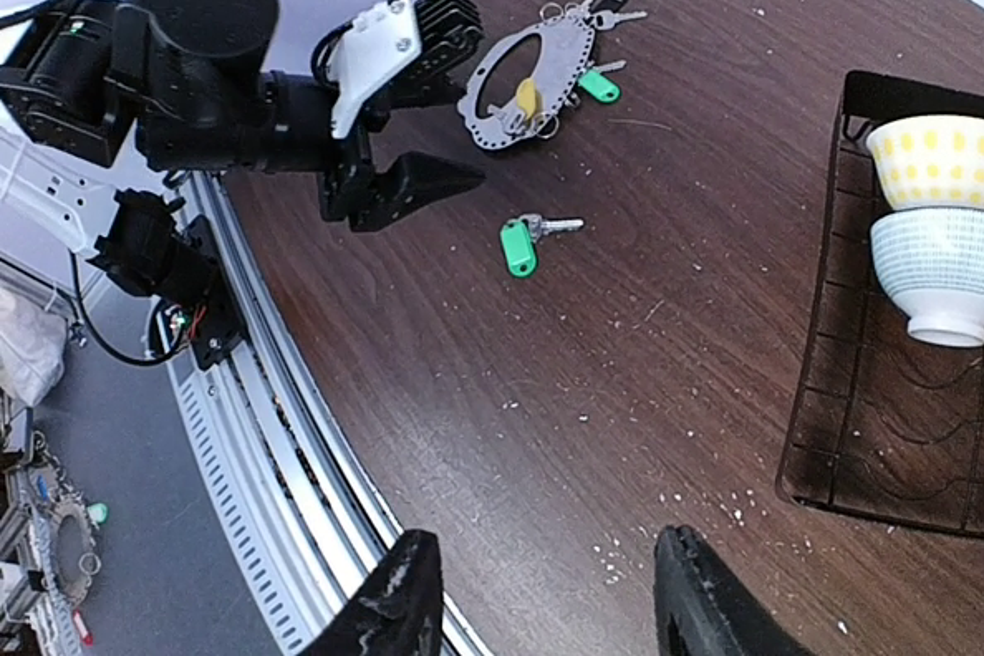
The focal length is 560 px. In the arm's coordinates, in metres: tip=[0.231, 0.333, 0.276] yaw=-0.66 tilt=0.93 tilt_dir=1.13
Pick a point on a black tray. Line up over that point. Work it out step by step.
Black tray: at (911, 433)
Where the gripper would land: (668, 533)
Gap right in the picture ≈ 0.162 m
Gap up in the picture ≈ 0.038 m
Picture right, in the arm's axes = (cos(yaw), sin(yaw)) = (cos(-0.66), sin(-0.66)) = (0.790, -0.613)
Picture up, in the arm's axes = (-sin(yaw), cos(yaw)) = (0.613, 0.790)
Move = gap right × picture right + gap up × picture up = 0.162 × (0.790, -0.613) + 0.038 × (0.613, 0.790) = (0.151, -0.069) m
Target = tip + move = (0.231, 0.333) + (0.151, -0.069) = (0.382, 0.264) m
Distance to move = √(0.151² + (-0.069)²) = 0.166 m
Lined up before the move (within 0.02 m)? 0.166 ≥ 0.02, so no
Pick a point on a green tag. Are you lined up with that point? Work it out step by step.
Green tag: at (517, 242)
Where the gripper would land: (668, 533)
Gap right in the picture ≈ -0.095 m
Gap up in the picture ≈ 0.220 m
Picture right, in the arm's axes = (cos(yaw), sin(yaw)) = (cos(-0.66), sin(-0.66)) = (0.790, -0.613)
Picture up, in the arm's axes = (-sin(yaw), cos(yaw)) = (0.613, 0.790)
Move = gap right × picture right + gap up × picture up = -0.095 × (0.790, -0.613) + 0.220 × (0.613, 0.790) = (0.060, 0.232) m
Target = tip + move = (0.231, 0.333) + (0.060, 0.232) = (0.291, 0.565) m
Distance to move = √(0.060² + 0.232²) = 0.240 m
Lined up (within 0.02 m)? 0.240 ≥ 0.02, so no
